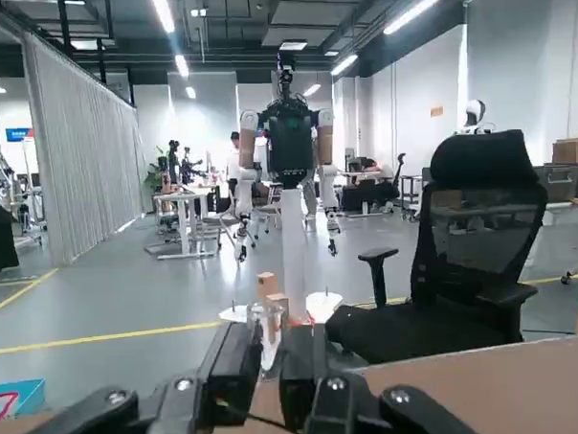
Which one is farther, camera-wise: the surface at (539, 262) or the surface at (136, 249)?

surface at (136, 249)

What's the z-distance of the surface at (428, 113) from the camera in m?

6.52

Please tell me the depth of the surface at (42, 164) as seen from the camera. (in m)

4.13

Let me know the depth of the surface at (472, 322). (in m)

1.35

